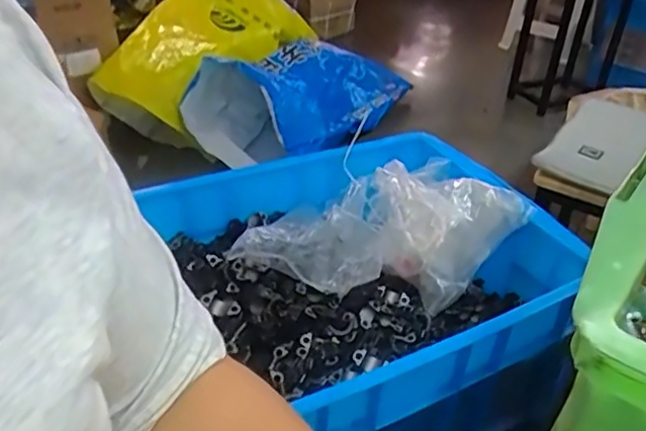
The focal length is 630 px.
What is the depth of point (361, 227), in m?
0.732
